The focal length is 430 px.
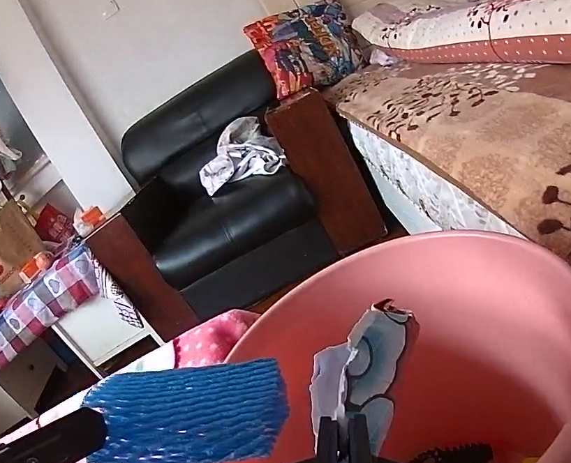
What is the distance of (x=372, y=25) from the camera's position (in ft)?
4.479

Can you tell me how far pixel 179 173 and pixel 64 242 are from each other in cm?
70.6

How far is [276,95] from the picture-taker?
1660 millimetres

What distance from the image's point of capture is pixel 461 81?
2.272 ft

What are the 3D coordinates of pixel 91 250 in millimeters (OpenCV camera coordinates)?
(-663, 38, 1366)

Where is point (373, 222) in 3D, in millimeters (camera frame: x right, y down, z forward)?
(280, -33, 1362)

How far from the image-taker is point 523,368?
0.839 ft

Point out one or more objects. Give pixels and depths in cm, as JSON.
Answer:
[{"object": "crumpled printed wrapper", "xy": [368, 365], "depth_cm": 13.8}]

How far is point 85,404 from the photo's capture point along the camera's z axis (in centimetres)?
16.4

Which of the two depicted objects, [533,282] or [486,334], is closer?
[533,282]

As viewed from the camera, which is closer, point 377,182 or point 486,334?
point 486,334

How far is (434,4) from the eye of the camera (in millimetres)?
1253

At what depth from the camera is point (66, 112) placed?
178.5 centimetres

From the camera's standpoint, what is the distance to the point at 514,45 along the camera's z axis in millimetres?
586

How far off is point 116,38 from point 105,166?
61.2 cm

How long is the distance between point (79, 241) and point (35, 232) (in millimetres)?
524

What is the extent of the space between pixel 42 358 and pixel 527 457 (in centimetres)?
228.5

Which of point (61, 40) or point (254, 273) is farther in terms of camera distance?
point (61, 40)
